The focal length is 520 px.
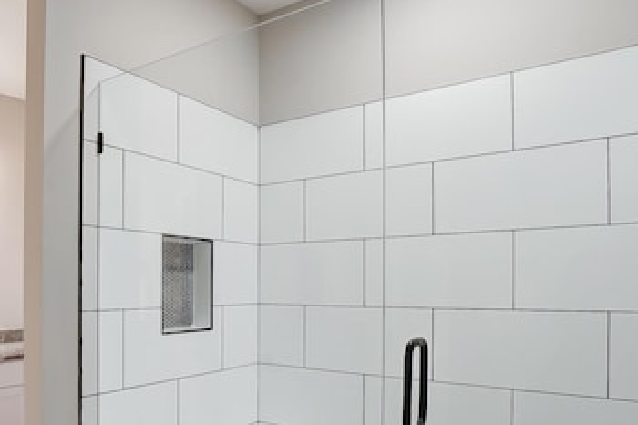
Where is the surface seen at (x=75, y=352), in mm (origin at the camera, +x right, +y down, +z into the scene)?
(-816, 469, 1611)

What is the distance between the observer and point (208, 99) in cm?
225

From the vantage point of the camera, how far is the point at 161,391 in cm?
189

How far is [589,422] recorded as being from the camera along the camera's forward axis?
69.9 inches

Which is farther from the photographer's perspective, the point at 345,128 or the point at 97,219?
the point at 345,128

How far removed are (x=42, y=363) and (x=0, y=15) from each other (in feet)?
6.42

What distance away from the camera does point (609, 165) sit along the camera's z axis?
1821 mm

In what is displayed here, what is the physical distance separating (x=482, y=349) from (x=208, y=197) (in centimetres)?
120

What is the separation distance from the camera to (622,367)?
175 cm

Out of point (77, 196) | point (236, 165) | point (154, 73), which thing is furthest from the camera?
point (236, 165)

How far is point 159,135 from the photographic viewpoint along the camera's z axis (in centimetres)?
199

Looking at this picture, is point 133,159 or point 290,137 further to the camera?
point 290,137

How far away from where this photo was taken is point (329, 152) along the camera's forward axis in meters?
2.27

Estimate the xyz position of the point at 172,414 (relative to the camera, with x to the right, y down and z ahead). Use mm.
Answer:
(-576, 792, 1920)

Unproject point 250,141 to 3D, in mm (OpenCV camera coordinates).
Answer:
(-329, -323, 2428)

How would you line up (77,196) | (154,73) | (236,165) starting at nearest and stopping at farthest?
(77,196) → (154,73) → (236,165)

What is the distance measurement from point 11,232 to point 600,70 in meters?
3.60

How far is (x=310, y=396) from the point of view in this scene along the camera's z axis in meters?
2.22

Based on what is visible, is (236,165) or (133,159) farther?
(236,165)

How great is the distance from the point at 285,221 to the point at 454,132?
0.77 meters

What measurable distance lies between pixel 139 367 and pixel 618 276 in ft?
5.28

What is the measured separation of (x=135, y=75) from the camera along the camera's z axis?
1.91 metres

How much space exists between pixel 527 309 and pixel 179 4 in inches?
70.3
